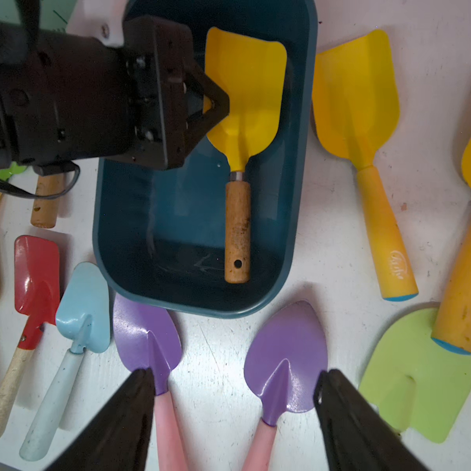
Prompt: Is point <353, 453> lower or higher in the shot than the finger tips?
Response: lower

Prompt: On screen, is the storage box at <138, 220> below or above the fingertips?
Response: above

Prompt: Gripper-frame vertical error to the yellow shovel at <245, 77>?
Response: 10.0 cm up

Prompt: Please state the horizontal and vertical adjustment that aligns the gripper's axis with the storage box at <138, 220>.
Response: 11.0 cm left / 2.2 cm down

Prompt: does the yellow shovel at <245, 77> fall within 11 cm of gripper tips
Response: no

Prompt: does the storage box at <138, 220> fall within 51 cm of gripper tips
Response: yes

